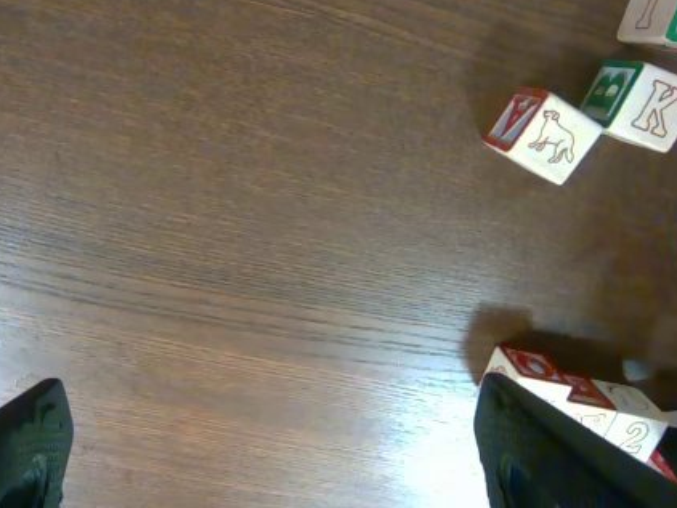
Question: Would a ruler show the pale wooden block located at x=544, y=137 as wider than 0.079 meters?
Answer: no

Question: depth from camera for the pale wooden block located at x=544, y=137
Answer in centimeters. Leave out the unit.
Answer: 22.0

